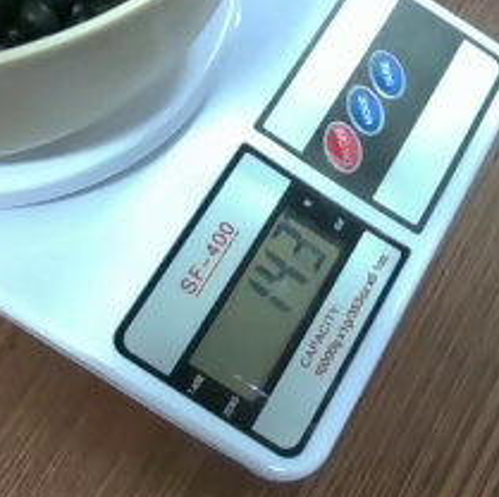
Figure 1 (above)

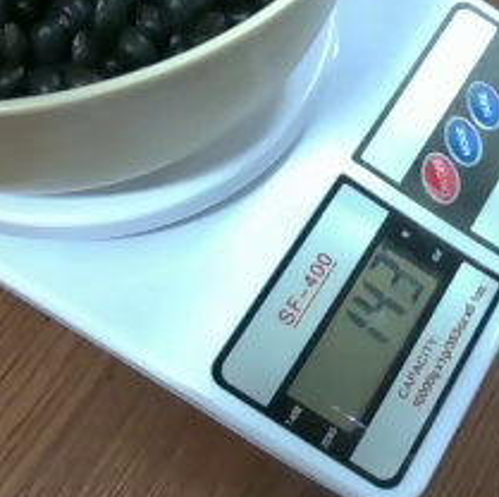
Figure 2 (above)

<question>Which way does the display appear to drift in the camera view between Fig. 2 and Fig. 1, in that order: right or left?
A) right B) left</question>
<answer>B)</answer>
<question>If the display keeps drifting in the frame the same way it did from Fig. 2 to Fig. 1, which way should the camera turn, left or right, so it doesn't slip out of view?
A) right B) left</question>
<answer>B)</answer>
